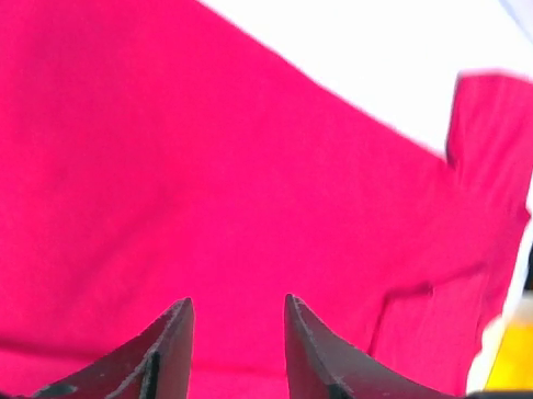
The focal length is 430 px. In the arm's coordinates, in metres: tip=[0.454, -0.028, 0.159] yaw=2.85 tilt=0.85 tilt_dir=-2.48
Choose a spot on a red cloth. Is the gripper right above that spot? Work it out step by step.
Red cloth: pixel (101, 156)
Going straight down, the gripper lands at: (111, 241)
Offset right in the picture ≈ -0.003 m
Offset up in the picture ≈ 0.052 m
Picture right, in the arm's axes = (cos(yaw), sin(yaw)) = (cos(2.85), sin(2.85)) = (-0.958, 0.287)
Picture up, in the arm's axes = (-sin(yaw), cos(yaw)) = (-0.287, -0.958)
Move = offset right × picture right + offset up × picture up = -0.003 × (-0.958, 0.287) + 0.052 × (-0.287, -0.958) = (-0.012, -0.051) m
New position = tip + move = (0.454, -0.028) + (-0.012, -0.051) = (0.442, -0.079) m
Length of the move = √((-0.012)² + (-0.051)²) = 0.052 m
Lined up (within 0.02 m)? 0.052 ≥ 0.02, so no
